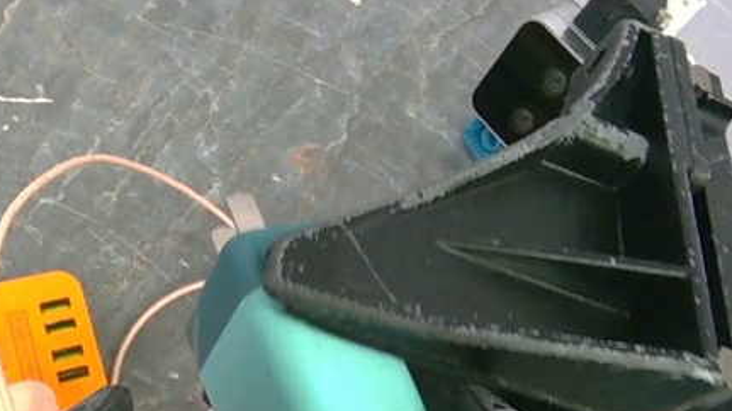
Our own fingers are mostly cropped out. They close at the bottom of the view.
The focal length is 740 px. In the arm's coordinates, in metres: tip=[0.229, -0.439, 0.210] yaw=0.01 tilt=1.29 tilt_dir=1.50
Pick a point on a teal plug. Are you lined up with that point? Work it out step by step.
Teal plug: at (315, 398)
Spot straight below the gripper: (289, 403)
Error right in the picture ~ -0.002 m
Error up in the picture ~ -0.006 m
Picture right, in the arm's axes = (cos(yaw), sin(yaw)) = (cos(0.01), sin(0.01)) = (1.000, 0.010)
Picture up, in the arm's axes = (-sin(yaw), cos(yaw)) = (-0.010, 1.000)
Move = error right * picture right + error up * picture up = -0.002 * (1.000, 0.010) + (-0.006) * (-0.010, 1.000) = (-0.002, -0.006) m
Goal = tip + move = (0.229, -0.439) + (-0.002, -0.006) = (0.227, -0.445) m
Length of the move = sqrt((-0.002)**2 + (-0.006)**2) = 0.006 m
Lined up (within 0.02 m)? 0.006 < 0.02, so yes
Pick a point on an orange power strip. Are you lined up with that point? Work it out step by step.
Orange power strip: at (45, 335)
Spot straight below the gripper: (289, 403)
Error right in the picture ~ -0.062 m
Error up in the picture ~ 0.070 m
Picture right, in the arm's axes = (cos(yaw), sin(yaw)) = (cos(0.01), sin(0.01)) = (1.000, 0.010)
Picture up, in the arm's axes = (-sin(yaw), cos(yaw)) = (-0.010, 1.000)
Move = error right * picture right + error up * picture up = -0.062 * (1.000, 0.010) + 0.070 * (-0.010, 1.000) = (-0.063, 0.069) m
Goal = tip + move = (0.229, -0.439) + (-0.063, 0.069) = (0.166, -0.370) m
Length of the move = sqrt((-0.063)**2 + 0.069**2) = 0.093 m
Lined up (within 0.02 m)? 0.093 >= 0.02, so no
